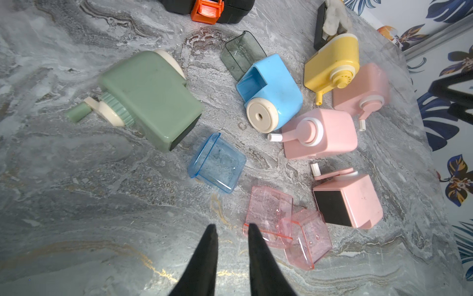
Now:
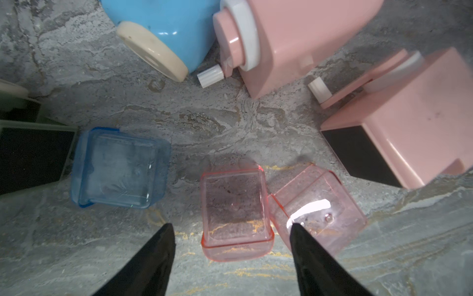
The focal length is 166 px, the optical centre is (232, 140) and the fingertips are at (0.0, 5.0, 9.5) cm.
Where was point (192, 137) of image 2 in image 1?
[251, 164]
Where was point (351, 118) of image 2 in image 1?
[333, 187]
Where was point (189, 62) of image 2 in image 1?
[276, 128]
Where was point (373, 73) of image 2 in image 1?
[340, 172]
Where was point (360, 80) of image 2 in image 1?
[334, 173]
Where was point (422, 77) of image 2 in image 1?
[359, 181]
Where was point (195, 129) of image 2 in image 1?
[254, 160]
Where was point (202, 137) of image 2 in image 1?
[257, 166]
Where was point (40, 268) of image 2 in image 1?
[113, 213]
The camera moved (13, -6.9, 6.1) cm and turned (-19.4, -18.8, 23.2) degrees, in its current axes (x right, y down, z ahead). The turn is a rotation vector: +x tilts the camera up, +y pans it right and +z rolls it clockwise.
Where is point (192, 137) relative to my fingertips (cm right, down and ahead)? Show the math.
In image 1: (251, 164)
Lens distortion: small
With the camera's turn undone = (251, 164) rotated by (19.4, 18.8, -23.2) degrees = (308, 85)
Shift in x = 308 − 192 = 116 px
Pixels from centre = 308 − 232 = 76 px
Depth = (focal length × move right − pixels from centre × move ahead) / shift = (166 × 13 − 76 × 6.1) / 116 = (2158 − 463.6) / 116 = 1694.4 / 116 = 14.6 cm
Right of the camera = (x − centre x) × depth / focal length = (192 − 232) × 14.6 / 166 = -3.5 cm
Down from the camera = (y − centre y) × depth / focal length = (137 − 140) × 14.6 / 166 = -0.3 cm
Offset = (right, down, depth) − fingertips = (-3.5, -0.3, 14.6) − (0.0, 5.0, 9.5) = (-3.5, -5.3, 5.1) cm
If I closed now, would that point be between the fingertips? no
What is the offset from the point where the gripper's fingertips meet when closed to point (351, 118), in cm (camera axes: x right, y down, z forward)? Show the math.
In image 1: (333, 187)
Lens distortion: small
With the camera's turn undone = (333, 187) rotated by (19.4, 18.8, -23.2) degrees = (433, 65)
Shift in x = 433 − 351 = 82 px
Pixels from centre = 433 − 232 = 201 px
Depth = (focal length × move right − pixels from centre × move ahead) / shift = (166 × 13 − 201 × 6.1) / 82 = (2158 − 1226.1) / 82 = 931.9 / 82 = 11.4 cm
Right of the camera = (x − centre x) × depth / focal length = (351 − 232) × 11.4 / 166 = 8.2 cm
Down from the camera = (y − centre y) × depth / focal length = (118 − 140) × 11.4 / 166 = -1.5 cm
Offset = (right, down, depth) − fingertips = (8.2, -1.5, 11.4) − (0.0, 5.0, 9.5) = (8.2, -6.5, 1.9) cm
If I closed now, would that point be between the fingertips? no
